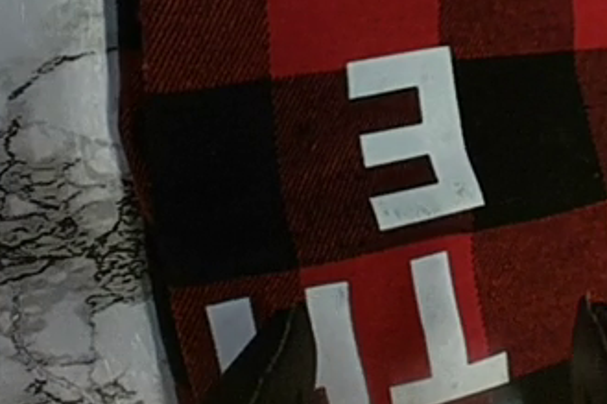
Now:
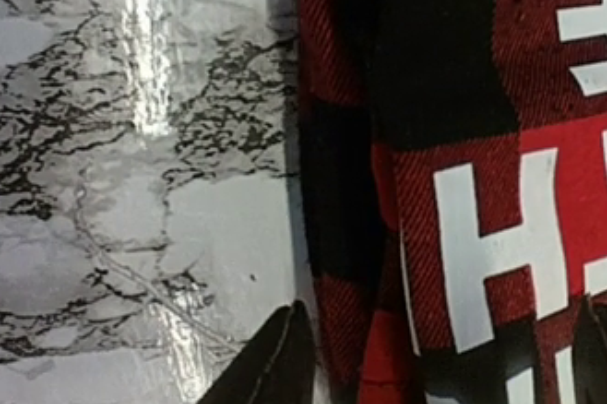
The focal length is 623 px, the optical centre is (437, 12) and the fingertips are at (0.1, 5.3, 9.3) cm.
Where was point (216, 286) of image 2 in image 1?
[144, 393]
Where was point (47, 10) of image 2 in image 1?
out of view
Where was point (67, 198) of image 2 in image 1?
[4, 321]
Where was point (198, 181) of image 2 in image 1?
[118, 304]
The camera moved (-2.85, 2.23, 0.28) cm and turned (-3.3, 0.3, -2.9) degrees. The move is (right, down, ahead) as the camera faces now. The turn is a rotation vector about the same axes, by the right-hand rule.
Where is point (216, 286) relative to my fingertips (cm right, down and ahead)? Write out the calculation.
Same point in image 1: (144, 393)
Lens distortion: too large to triangulate
Depth by eye ~ 12.7 cm
Right of the camera ~ -5.1 cm
Down from the camera ~ 6.3 cm
From the fingertips = (right, down, depth) - fingertips = (-5.1, 6.3, 12.7) - (0.1, 5.3, 9.3) = (-5.2, 1.0, 3.4) cm
Between the fingers? no
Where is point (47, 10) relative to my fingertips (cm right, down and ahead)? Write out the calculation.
Same point in image 1: out of view, so can't triangulate
Depth by eye ~ 10.9 cm
Right of the camera ~ -7.9 cm
Down from the camera ~ -0.1 cm
From the fingertips = (right, down, depth) - fingertips = (-7.9, -0.1, 10.9) - (0.1, 5.3, 9.3) = (-8.0, -5.4, 1.6) cm
Between the fingers? no
